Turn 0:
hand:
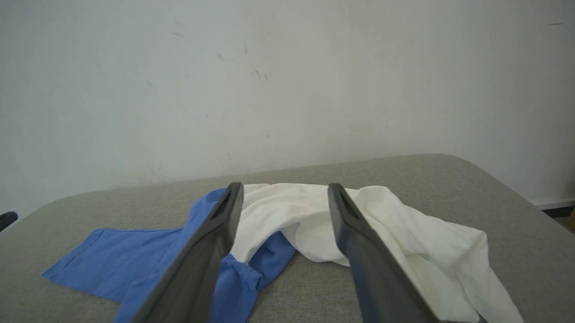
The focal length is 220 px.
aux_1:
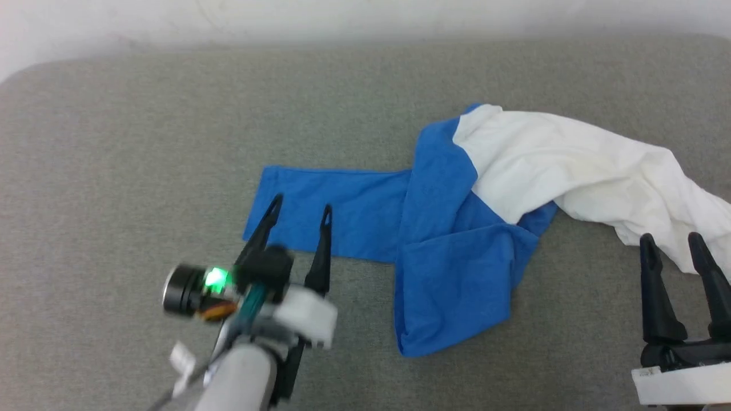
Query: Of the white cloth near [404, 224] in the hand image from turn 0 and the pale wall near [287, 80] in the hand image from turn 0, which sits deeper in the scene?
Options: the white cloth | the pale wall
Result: the pale wall
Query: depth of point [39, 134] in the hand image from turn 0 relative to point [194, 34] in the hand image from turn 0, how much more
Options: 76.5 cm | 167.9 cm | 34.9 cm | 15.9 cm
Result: 15.9 cm
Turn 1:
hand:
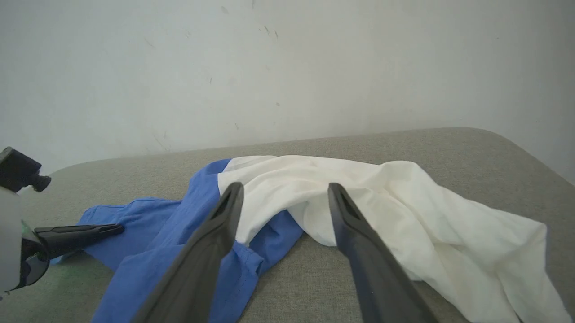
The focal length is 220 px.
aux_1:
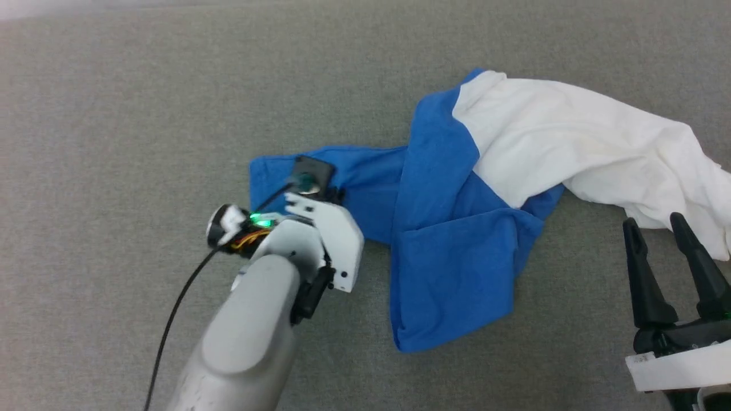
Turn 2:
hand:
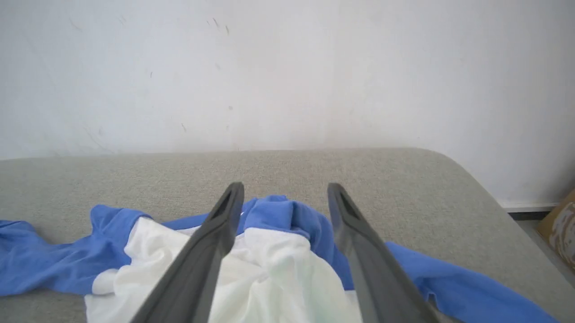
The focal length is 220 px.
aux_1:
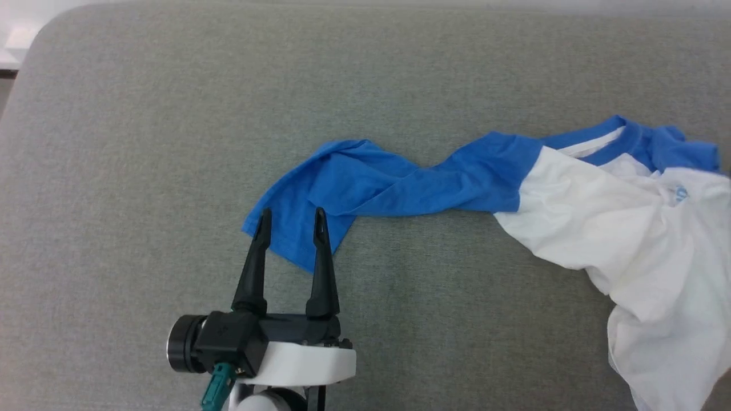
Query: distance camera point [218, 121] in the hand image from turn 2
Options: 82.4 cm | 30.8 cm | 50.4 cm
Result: 50.4 cm
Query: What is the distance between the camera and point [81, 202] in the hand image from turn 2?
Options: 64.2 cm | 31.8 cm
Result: 31.8 cm
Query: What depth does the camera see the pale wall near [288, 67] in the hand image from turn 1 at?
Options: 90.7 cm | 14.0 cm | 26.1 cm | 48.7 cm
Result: 48.7 cm
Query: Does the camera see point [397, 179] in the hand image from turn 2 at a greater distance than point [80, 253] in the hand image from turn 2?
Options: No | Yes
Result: Yes
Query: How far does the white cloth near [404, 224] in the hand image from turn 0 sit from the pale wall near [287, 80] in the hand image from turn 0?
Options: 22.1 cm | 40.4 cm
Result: 40.4 cm
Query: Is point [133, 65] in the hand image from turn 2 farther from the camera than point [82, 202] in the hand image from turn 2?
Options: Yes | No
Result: Yes
